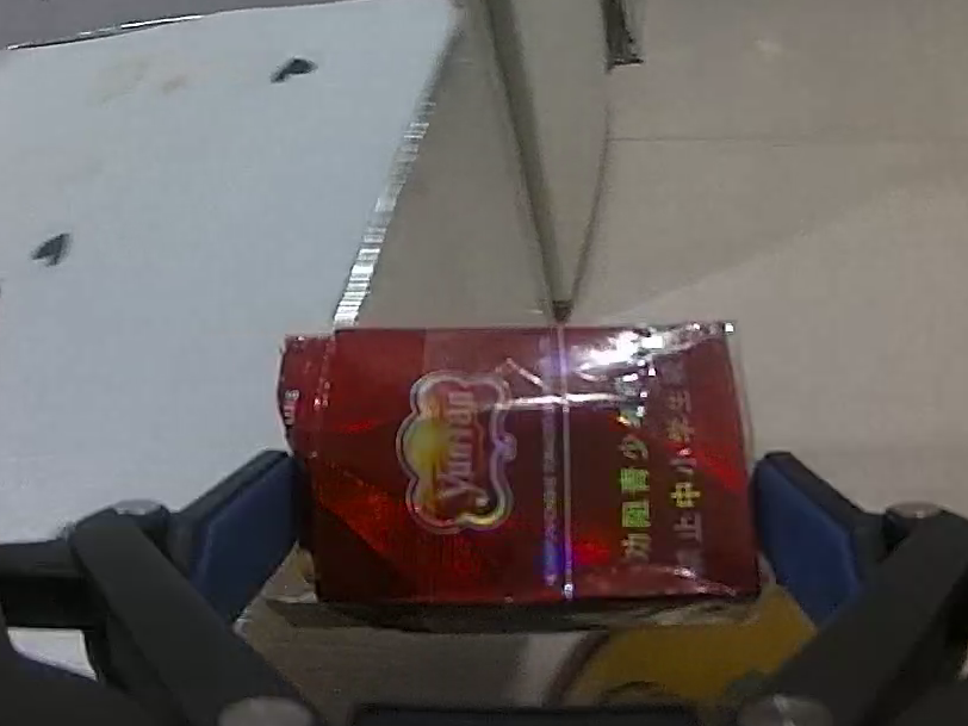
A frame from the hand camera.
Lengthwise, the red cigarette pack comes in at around 67 millimeters.
